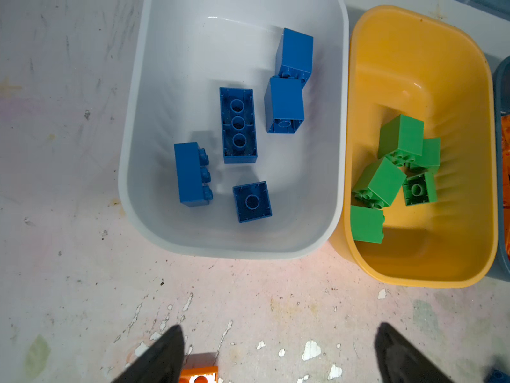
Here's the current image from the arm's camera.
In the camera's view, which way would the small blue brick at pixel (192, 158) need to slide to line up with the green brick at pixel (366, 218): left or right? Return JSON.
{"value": "right"}
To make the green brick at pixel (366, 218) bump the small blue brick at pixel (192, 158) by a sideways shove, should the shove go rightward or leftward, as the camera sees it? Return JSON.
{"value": "leftward"}
